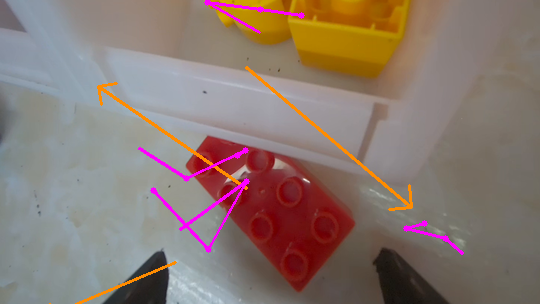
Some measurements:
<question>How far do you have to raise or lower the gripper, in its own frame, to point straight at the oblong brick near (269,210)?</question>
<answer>Up 1.9cm.</answer>
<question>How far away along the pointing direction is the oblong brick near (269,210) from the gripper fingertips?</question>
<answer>0.8cm.</answer>
